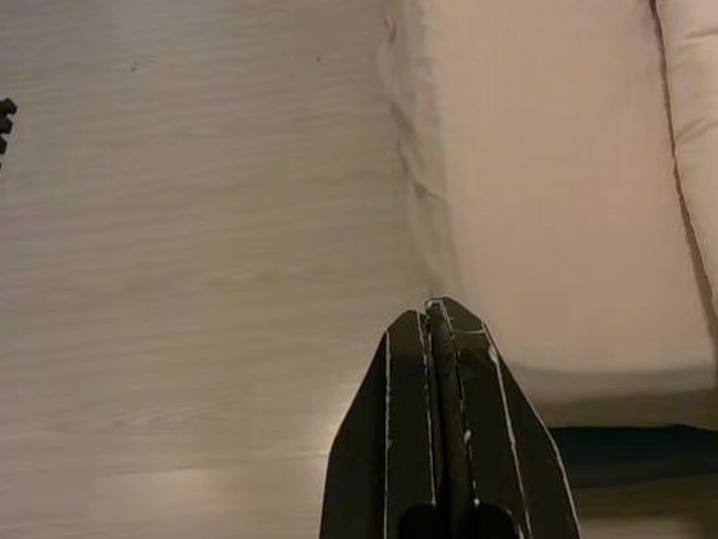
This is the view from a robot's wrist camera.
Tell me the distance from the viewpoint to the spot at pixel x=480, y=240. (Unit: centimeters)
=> Depth: 52.3 centimeters.
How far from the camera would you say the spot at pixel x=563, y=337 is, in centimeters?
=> Roughly 47.1 centimeters from the viewpoint.
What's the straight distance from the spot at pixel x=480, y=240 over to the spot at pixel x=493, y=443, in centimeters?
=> About 46.6 centimeters apart.
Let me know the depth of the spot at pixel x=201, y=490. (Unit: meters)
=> Maybe 0.866 meters.
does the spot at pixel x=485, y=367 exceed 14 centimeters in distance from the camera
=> no
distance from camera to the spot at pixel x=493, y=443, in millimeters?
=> 69 millimeters from the camera.
